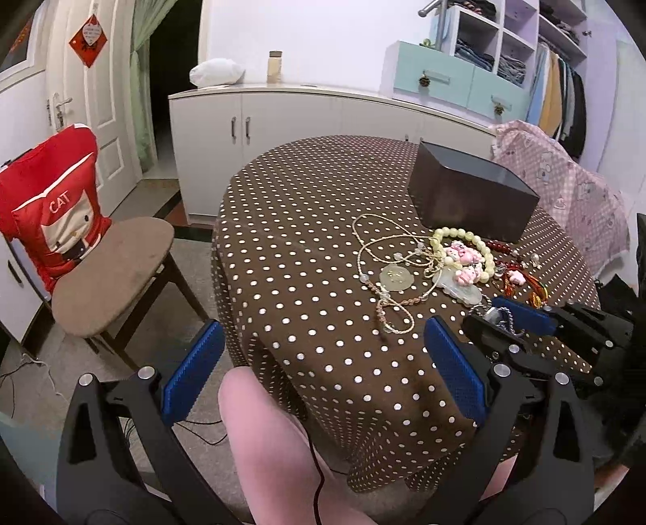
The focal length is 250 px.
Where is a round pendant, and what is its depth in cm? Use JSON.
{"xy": [395, 278], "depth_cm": 17.3}
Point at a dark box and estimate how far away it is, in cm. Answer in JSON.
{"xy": [456, 188], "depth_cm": 20.7}
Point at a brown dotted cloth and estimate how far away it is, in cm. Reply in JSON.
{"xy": [294, 307], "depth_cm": 15.0}
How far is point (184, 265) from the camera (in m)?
1.08
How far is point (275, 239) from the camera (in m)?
0.20
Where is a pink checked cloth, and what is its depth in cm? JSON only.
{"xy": [530, 161], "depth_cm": 71.7}
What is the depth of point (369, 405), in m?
0.11
